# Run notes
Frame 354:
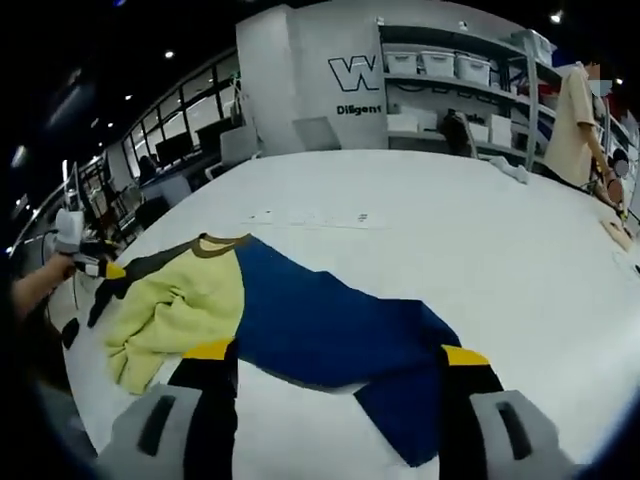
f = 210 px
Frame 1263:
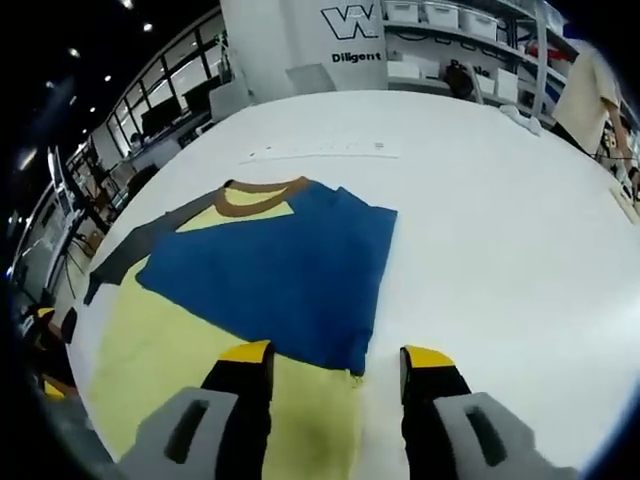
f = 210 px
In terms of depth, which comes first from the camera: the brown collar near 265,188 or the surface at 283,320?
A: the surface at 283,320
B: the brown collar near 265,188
A
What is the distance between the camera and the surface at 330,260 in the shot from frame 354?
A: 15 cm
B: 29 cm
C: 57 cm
B
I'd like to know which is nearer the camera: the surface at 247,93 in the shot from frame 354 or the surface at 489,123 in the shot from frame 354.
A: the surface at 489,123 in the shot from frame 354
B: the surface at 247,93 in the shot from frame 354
A
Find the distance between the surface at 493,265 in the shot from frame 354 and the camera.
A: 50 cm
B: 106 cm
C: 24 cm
C
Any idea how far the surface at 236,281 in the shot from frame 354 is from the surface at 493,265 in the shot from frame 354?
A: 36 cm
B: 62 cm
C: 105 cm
A
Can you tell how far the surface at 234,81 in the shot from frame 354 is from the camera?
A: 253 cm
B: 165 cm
B
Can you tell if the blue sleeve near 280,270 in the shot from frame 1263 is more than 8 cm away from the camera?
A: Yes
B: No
A
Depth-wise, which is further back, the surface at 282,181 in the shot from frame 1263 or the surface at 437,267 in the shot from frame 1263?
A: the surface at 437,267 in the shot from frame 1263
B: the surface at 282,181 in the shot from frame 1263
B
